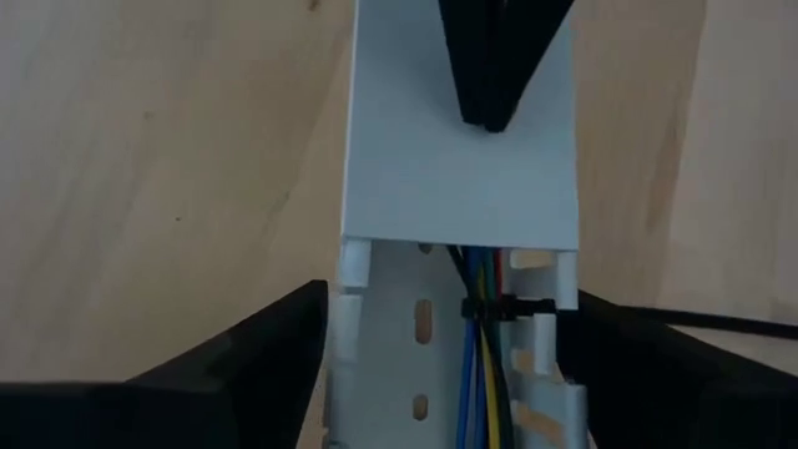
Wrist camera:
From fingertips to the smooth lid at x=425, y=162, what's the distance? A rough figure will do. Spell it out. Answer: Four centimetres.
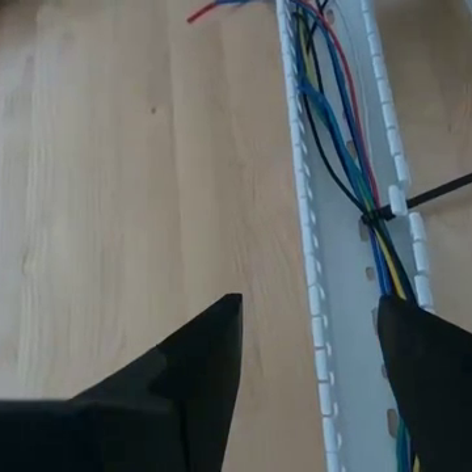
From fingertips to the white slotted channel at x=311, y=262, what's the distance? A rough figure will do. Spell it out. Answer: Nine centimetres.
